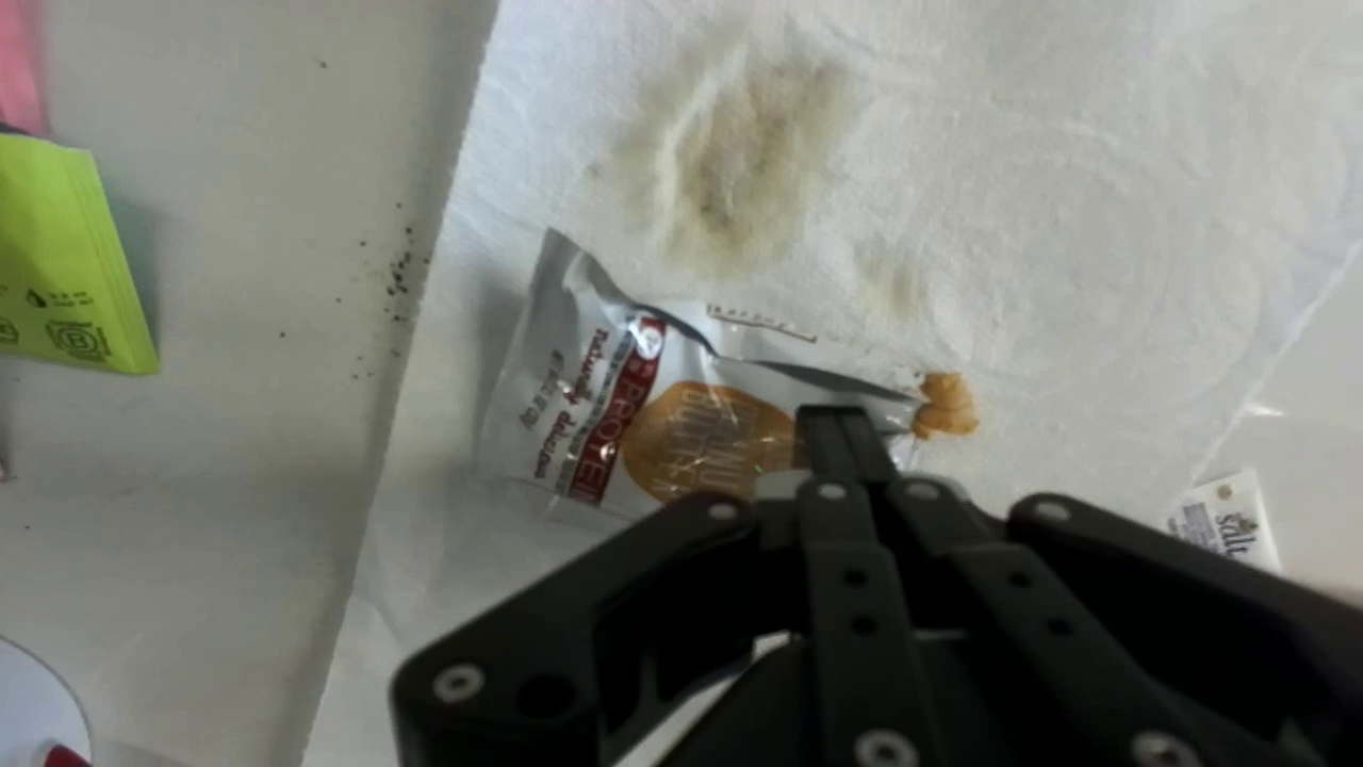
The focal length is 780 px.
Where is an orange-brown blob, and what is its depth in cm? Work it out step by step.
Pixel: (947, 404)
Edges: (945, 372), (945, 435)
Span in the image = 435 - 372 = 63 px
Real span ≈ 1.4 cm
Distance = focal length * real span / span in the image = 780 * 1.4 / 63 = 17.3 cm
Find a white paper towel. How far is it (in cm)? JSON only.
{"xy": [1076, 201], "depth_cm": 16.7}
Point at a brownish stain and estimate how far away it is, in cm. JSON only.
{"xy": [751, 148], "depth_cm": 16.7}
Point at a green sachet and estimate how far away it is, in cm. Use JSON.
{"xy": [69, 255], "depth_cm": 16.7}
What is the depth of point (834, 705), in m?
0.073
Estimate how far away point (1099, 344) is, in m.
0.176
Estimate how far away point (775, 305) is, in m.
0.176
